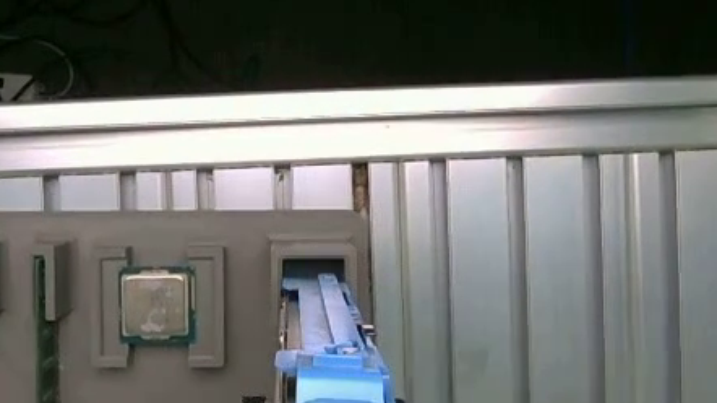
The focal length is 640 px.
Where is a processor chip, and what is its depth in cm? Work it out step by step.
Pixel: (156, 314)
Edges: (156, 268), (156, 342)
Span in the image = 342 - 268 = 74 px
Actual span ≈ 3.6 cm
Depth = focal length × actual span / span in the image = 640 × 3.6 / 74 = 31.1 cm
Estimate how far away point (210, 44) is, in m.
1.154
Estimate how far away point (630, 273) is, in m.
0.333
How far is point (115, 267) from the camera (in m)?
0.316
